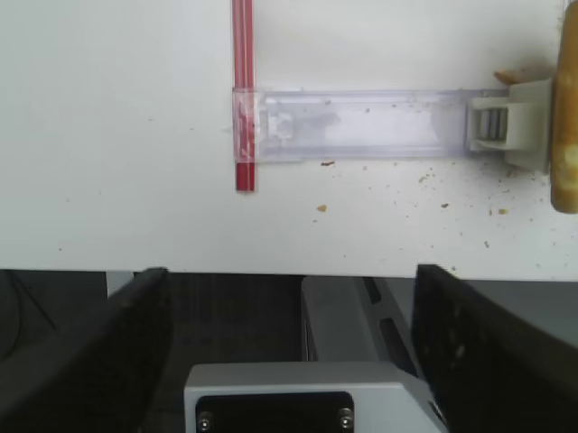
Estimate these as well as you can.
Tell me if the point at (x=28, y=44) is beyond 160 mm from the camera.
Yes.
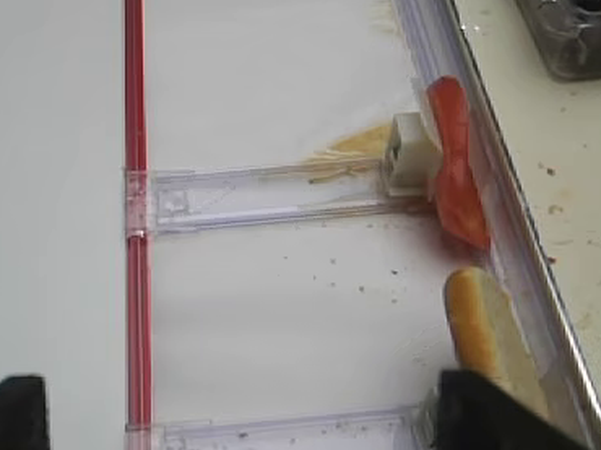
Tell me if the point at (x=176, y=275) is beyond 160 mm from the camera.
Yes.
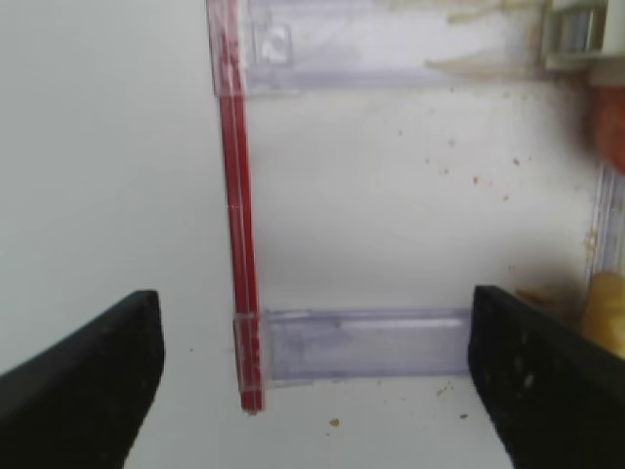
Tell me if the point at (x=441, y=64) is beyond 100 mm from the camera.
Yes.
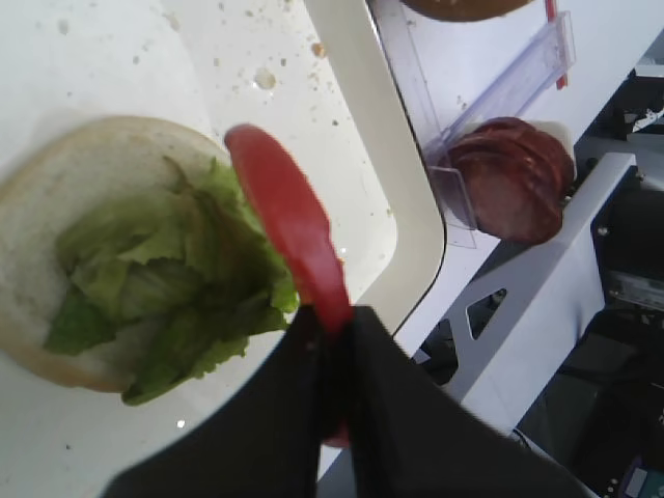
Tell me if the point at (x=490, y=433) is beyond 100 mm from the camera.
No.
